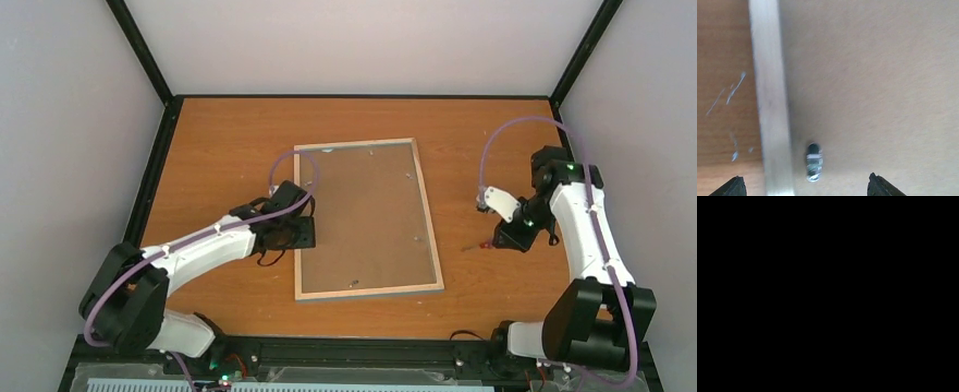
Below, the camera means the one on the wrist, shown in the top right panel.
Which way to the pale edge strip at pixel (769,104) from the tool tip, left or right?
Left.

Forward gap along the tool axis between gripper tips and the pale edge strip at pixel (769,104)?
3.9 centimetres.

